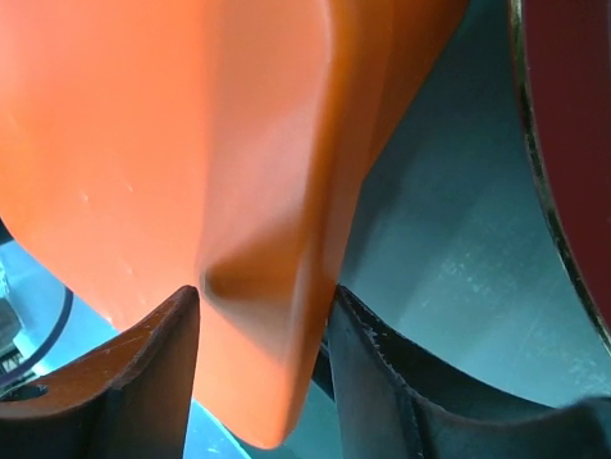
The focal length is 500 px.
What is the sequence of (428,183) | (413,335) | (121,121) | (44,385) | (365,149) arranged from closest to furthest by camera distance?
(44,385) → (365,149) → (121,121) → (428,183) → (413,335)

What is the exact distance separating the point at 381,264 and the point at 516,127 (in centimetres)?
7.1

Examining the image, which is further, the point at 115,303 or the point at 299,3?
the point at 115,303

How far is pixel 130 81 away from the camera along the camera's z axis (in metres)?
0.12

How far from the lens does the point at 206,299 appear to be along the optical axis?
14.8 centimetres

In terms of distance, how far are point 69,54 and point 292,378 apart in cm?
11.2

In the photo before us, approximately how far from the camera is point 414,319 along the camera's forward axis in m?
0.18

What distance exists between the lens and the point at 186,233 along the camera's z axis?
13.8 cm

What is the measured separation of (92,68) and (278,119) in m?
0.07

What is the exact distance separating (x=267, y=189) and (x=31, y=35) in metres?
0.10

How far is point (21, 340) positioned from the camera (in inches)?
28.10

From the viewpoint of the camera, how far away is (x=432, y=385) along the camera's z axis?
80 mm

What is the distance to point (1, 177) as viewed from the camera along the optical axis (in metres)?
0.22

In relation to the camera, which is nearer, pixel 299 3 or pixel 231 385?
pixel 299 3

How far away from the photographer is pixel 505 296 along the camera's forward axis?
0.15m

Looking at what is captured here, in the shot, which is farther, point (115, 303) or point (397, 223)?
point (115, 303)

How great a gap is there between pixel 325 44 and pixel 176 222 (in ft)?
0.24

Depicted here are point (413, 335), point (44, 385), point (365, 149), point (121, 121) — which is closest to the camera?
point (44, 385)

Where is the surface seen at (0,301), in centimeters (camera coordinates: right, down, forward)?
(-41.3, 9.8, 65.2)

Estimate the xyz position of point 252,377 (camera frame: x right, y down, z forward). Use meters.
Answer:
(-0.016, 0.046, 0.154)

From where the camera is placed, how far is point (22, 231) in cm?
23.3

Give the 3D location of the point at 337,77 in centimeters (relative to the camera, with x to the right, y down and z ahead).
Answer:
(0.6, -2.7, 9.0)

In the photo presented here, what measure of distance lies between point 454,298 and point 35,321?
59.8cm
